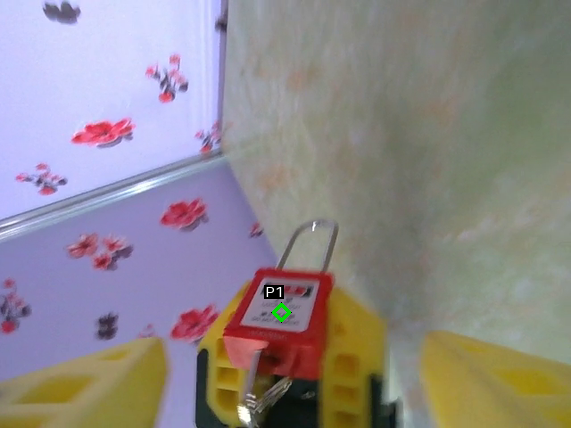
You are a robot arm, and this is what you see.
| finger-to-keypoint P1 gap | 0.05m |
